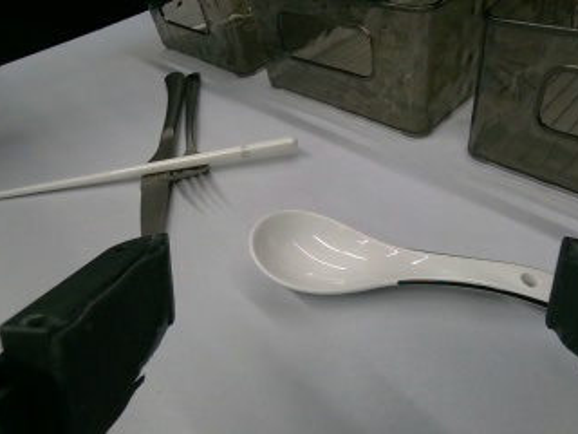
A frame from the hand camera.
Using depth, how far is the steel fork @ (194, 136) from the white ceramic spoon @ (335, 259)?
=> That's roughly 16.1cm.
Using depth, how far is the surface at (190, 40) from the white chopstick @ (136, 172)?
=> That's roughly 17.5cm.
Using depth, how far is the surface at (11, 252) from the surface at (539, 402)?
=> That's roughly 27.4cm.
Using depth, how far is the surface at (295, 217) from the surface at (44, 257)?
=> That's roughly 14.9cm.
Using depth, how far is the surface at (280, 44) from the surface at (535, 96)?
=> That's roughly 17.4cm.
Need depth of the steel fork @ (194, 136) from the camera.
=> It's about 28.8cm away.
